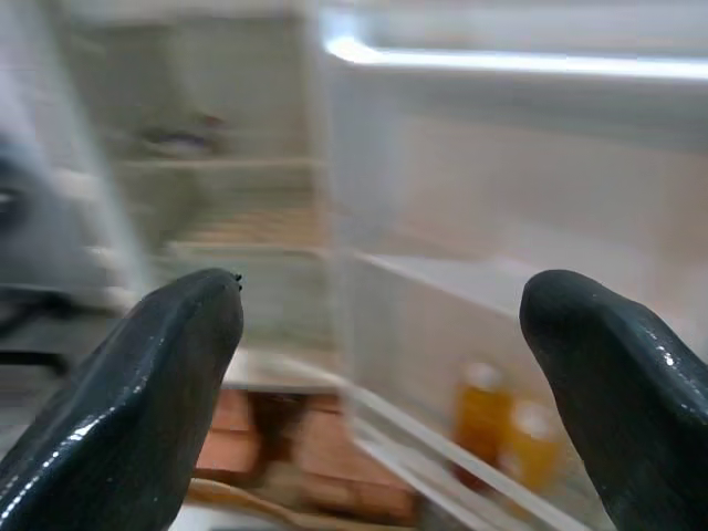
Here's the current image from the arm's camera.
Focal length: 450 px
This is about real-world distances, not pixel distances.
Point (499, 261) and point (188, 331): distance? 0.412 m.
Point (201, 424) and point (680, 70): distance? 0.294 m.
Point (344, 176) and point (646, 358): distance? 0.419 m.
